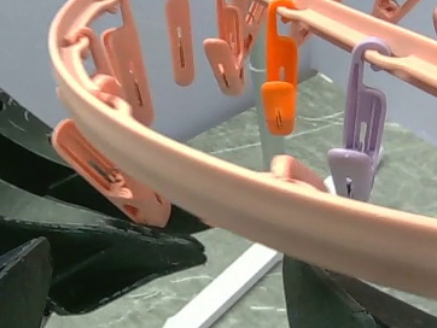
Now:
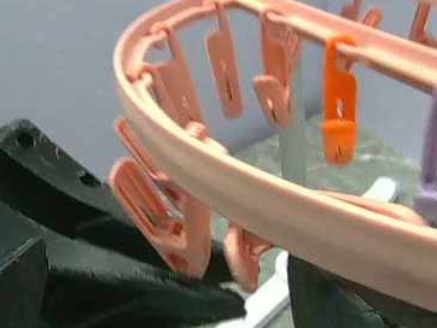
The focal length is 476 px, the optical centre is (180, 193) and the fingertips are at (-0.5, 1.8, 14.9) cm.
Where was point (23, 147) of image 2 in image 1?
out of view
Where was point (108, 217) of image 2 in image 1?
[73, 174]
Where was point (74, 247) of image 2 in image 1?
[42, 204]
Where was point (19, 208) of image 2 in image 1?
out of view
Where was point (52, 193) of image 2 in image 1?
[21, 153]
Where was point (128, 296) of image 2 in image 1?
[96, 248]
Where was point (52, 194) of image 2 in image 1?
[21, 154]
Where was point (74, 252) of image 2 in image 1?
[42, 208]
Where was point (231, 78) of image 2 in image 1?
[185, 44]
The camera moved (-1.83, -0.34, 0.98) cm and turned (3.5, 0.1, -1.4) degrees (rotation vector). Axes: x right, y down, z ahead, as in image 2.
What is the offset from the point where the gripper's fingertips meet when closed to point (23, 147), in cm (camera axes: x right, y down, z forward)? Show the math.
Same point in image 1: out of view, so can't triangulate
Depth ≈ 20.0 cm
Right of the camera = (x - centre x) * depth / focal length = (23 - 180) * 20.0 / 476 = -6.6 cm
Down from the camera = (y - centre y) * depth / focal length = (147 - 193) * 20.0 / 476 = -1.9 cm
Offset = (right, down, depth) - fingertips = (-6.6, -1.9, 20.0) - (-0.5, 1.8, 14.9) = (-6.1, -3.7, 5.1) cm
Between the fingers? no
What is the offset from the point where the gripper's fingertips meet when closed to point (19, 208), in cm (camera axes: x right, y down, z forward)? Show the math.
Same point in image 1: out of view, so can't triangulate
Depth ≈ 20.1 cm
Right of the camera = (x - centre x) * depth / focal length = (19 - 180) * 20.1 / 476 = -6.8 cm
Down from the camera = (y - centre y) * depth / focal length = (208 - 193) * 20.1 / 476 = 0.6 cm
Offset = (right, down, depth) - fingertips = (-6.8, 0.6, 20.1) - (-0.5, 1.8, 14.9) = (-6.3, -1.2, 5.2) cm
Between the fingers? no
